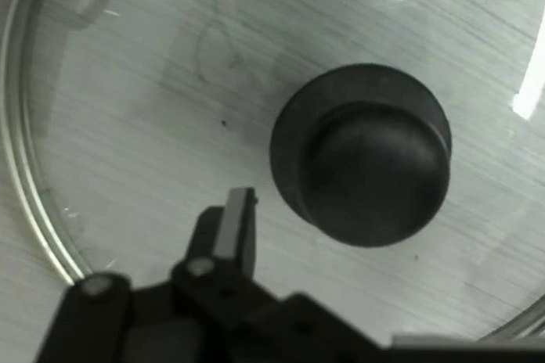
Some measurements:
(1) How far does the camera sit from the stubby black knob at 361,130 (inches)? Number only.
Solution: 6.5
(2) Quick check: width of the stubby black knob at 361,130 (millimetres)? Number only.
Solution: 58
